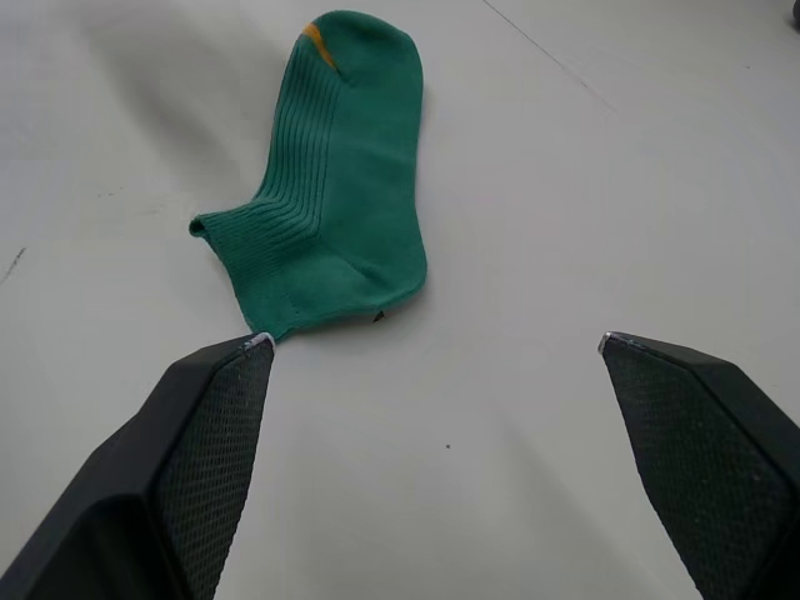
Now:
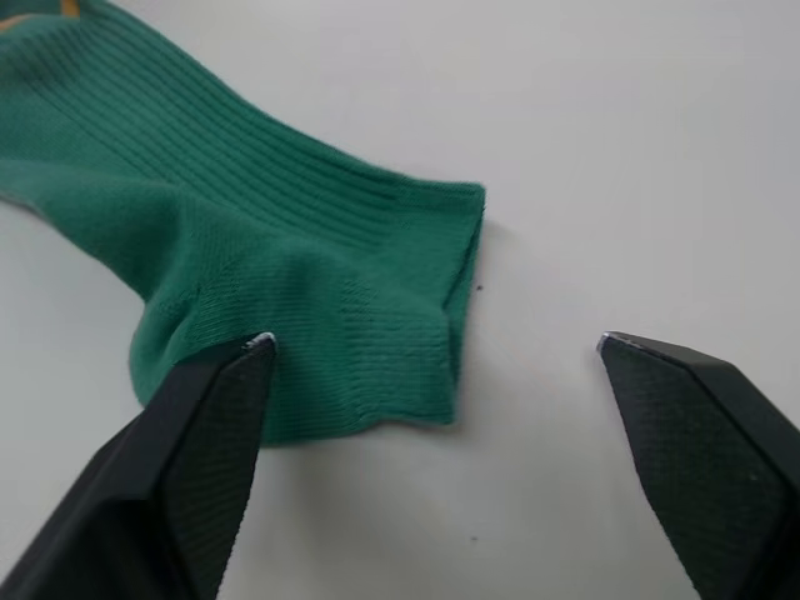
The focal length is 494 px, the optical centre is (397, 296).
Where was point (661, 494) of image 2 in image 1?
on the gripper
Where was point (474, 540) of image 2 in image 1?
out of view
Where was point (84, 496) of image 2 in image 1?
on the gripper
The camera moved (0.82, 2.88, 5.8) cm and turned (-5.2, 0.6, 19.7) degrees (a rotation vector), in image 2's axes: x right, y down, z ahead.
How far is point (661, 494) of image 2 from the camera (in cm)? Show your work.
Same point in image 1: it moves with the camera, so can't triangulate
Depth by eye: about 8.0 cm
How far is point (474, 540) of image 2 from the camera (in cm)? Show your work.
Same point in image 1: out of view, so can't triangulate
Depth by eye: about 9.8 cm
